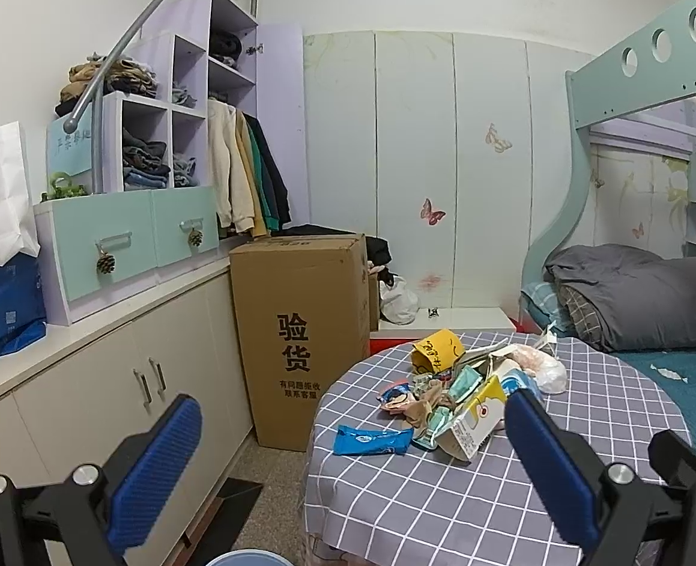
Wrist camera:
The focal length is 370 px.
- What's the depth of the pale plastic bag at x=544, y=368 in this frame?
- Depth: 0.52 m.
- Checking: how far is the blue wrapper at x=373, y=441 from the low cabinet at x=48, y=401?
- Roughly 0.61 m.
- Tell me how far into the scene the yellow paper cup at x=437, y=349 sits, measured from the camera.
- The yellow paper cup at x=437, y=349 sits about 0.59 m away.
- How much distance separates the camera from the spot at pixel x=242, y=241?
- Maybe 1.53 m.
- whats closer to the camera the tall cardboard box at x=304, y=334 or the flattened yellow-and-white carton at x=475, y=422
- The flattened yellow-and-white carton, I think.
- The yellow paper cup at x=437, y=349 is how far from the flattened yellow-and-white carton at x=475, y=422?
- ~0.21 m
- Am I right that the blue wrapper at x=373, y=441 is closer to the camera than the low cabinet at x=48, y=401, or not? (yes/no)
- Yes.
